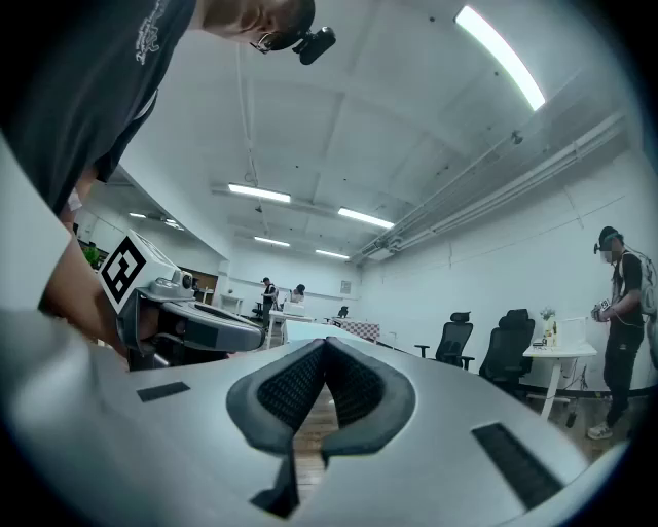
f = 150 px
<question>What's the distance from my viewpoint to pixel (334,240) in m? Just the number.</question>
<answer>5.64</answer>
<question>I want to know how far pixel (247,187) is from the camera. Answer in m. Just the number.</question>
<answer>2.51</answer>
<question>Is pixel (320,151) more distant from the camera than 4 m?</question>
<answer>no</answer>
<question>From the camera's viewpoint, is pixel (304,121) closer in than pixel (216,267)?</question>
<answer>yes</answer>
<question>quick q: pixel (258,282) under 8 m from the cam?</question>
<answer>yes</answer>
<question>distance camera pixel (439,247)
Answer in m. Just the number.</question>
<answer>3.13</answer>
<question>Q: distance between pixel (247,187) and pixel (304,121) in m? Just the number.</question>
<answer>1.53</answer>
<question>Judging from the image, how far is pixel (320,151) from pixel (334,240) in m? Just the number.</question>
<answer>3.35</answer>
